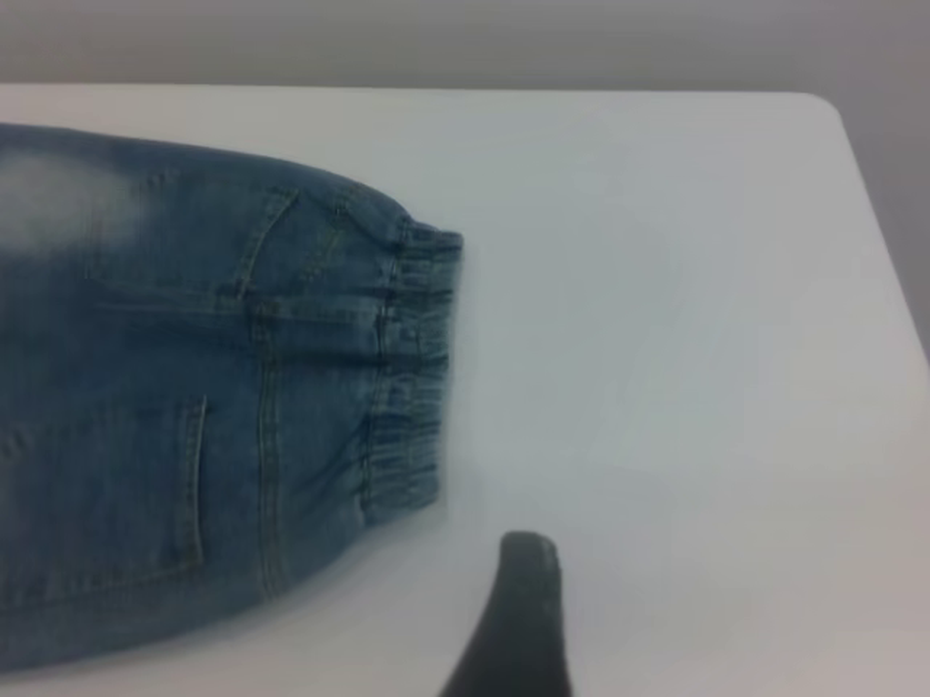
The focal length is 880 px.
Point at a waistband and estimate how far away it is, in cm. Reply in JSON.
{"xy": [407, 376], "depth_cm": 53.4}
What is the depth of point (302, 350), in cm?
53.4
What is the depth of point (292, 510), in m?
0.475
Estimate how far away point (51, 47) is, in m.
0.813
